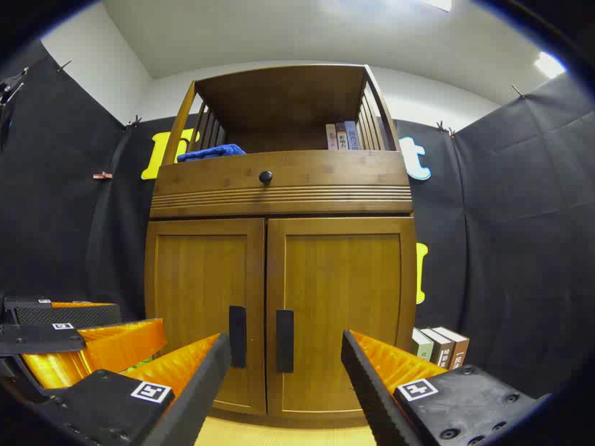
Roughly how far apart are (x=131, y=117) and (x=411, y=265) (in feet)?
7.284

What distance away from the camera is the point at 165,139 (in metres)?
1.000

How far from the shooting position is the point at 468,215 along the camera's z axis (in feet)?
3.275

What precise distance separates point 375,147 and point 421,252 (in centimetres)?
62.4

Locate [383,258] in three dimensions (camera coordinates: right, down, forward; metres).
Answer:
(0.160, 0.073, 0.405)

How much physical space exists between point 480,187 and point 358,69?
2.945 ft

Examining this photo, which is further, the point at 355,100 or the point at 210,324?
the point at 355,100

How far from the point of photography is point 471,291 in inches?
35.05

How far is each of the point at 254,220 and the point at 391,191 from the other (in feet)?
0.917

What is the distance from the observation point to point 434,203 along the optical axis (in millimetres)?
1018

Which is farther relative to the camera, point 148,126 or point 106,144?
point 148,126

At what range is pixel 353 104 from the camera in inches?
30.02

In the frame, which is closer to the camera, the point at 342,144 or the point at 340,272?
the point at 340,272

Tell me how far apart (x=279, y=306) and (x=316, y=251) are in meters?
0.133

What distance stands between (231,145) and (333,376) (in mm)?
646

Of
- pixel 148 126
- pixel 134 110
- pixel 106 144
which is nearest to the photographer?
pixel 106 144

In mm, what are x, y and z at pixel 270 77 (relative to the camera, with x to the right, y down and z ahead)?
(-83, -560, 639)

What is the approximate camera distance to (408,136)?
1119 millimetres

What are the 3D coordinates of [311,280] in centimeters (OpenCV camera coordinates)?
(2.7, 11.8, 40.9)

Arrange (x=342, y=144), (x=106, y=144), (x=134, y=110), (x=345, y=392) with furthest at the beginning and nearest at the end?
(x=134, y=110)
(x=106, y=144)
(x=342, y=144)
(x=345, y=392)

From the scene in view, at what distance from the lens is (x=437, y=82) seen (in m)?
1.629

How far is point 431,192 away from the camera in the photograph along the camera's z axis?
103.0 cm

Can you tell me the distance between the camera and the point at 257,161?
18.67 inches
